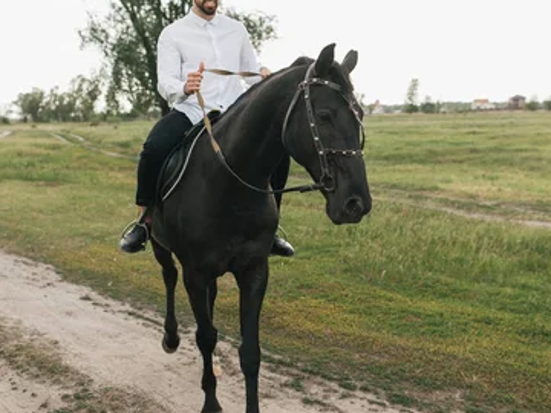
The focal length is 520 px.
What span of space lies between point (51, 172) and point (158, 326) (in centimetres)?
2122

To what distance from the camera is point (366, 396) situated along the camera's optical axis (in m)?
5.15

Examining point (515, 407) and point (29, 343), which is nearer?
point (515, 407)

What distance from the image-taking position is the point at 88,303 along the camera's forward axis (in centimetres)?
782

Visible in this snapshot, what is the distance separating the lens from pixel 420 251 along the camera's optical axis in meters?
10.3

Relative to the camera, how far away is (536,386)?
18.0 ft

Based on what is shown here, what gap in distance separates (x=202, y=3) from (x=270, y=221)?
2.12m

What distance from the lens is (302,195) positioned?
757 inches

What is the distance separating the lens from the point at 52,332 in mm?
6579

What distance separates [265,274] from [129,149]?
4236cm

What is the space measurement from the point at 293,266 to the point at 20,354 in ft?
16.9

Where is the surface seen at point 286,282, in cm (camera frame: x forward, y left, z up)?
(902, -19, -130)

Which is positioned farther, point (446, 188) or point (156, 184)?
point (446, 188)

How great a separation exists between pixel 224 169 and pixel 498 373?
384 cm

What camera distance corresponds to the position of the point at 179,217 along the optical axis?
4.50 metres

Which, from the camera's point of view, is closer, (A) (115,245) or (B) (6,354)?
(B) (6,354)

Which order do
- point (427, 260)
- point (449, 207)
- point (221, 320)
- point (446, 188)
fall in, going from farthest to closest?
1. point (446, 188)
2. point (449, 207)
3. point (427, 260)
4. point (221, 320)

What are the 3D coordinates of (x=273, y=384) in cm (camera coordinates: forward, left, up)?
(534, 3, -181)

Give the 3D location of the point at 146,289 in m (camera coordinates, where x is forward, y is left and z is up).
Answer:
(8.53, 2.12, -1.36)

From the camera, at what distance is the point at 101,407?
15.7ft

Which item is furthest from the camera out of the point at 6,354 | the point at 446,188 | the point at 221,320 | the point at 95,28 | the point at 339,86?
the point at 95,28

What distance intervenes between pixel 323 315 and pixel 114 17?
26.2 meters

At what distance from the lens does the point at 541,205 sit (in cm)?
1734
